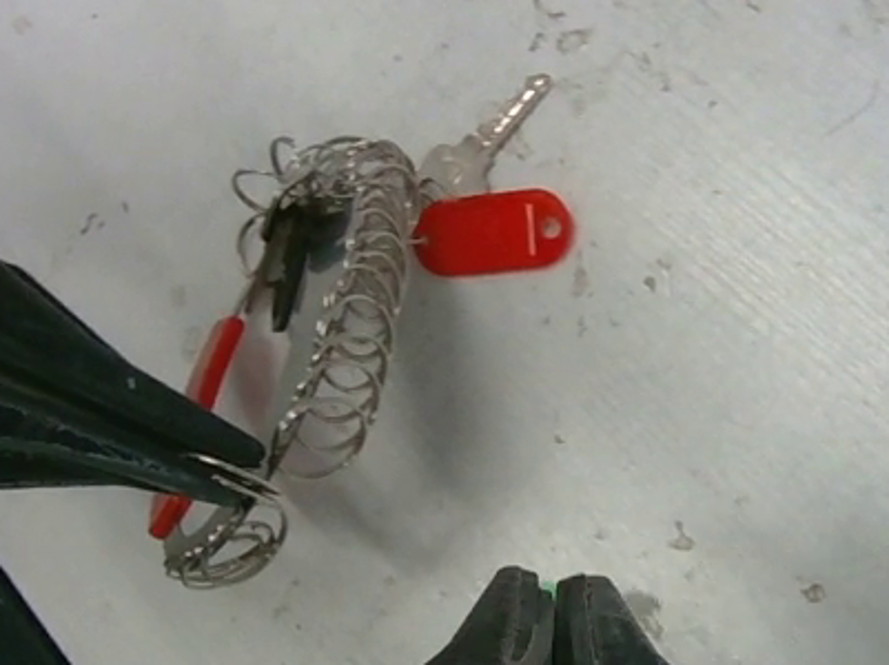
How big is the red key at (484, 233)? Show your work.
Actual span: about 4.3 cm
Opposite edges: (420, 241), (572, 224)
Span in the image = sqrt((572 - 420)^2 + (241 - 224)^2) = 153 px
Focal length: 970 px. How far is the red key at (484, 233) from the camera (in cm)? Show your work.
Depth = focal length * actual span / span in the image = 970 * 4.3 / 153 = 27.3 cm
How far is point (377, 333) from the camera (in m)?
0.250
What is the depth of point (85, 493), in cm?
32.4
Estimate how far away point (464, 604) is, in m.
0.279
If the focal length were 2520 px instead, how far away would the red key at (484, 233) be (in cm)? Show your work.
Depth = focal length * actual span / span in the image = 2520 * 4.3 / 153 = 70.8 cm
